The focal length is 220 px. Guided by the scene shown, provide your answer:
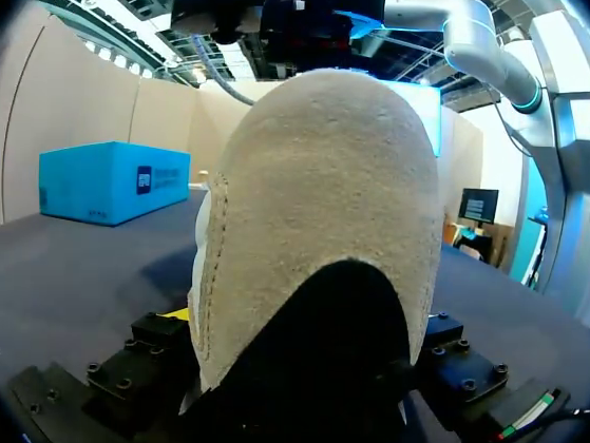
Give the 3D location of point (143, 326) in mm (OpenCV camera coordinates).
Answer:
(-66, 45, 72)

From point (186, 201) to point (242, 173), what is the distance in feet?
1.91

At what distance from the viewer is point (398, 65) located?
12.388 ft

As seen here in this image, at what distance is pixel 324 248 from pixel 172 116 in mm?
2768

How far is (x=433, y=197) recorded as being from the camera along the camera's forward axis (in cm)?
6.8

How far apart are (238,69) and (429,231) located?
6.07 metres

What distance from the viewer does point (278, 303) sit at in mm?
59

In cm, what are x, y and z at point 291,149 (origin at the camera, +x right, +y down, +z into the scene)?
(-0.1, -2.1, 6.3)

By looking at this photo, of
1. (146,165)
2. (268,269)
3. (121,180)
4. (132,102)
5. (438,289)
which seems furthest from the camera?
(132,102)

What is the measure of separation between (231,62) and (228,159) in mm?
5962

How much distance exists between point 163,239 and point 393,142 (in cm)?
30.0

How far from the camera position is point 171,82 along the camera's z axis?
6.298ft

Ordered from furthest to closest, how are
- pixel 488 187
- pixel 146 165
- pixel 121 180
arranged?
pixel 488 187 > pixel 146 165 > pixel 121 180

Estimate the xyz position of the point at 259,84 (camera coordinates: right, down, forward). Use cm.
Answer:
(-40.5, -151.3, 212.3)

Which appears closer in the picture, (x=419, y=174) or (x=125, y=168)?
(x=419, y=174)

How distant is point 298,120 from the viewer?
2.49 inches

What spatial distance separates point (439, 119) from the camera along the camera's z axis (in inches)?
57.46

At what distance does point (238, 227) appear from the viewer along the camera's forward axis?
62 mm

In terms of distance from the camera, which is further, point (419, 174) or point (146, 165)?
point (146, 165)

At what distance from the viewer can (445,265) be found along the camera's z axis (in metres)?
0.28

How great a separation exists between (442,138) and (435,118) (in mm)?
587

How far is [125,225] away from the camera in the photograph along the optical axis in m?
0.30

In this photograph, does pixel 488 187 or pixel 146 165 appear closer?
pixel 146 165
